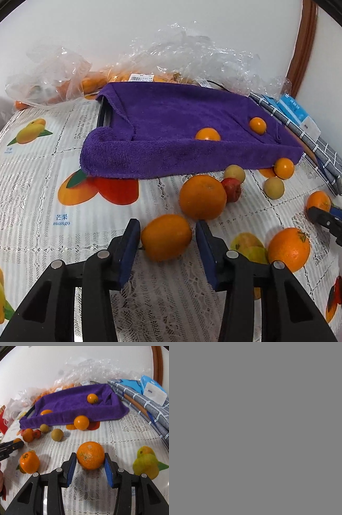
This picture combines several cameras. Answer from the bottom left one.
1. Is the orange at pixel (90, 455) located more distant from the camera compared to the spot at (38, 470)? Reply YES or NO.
NO
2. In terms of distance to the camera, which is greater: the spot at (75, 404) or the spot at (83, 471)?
spot at (75, 404)
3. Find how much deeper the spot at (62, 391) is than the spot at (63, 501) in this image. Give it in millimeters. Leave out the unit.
257
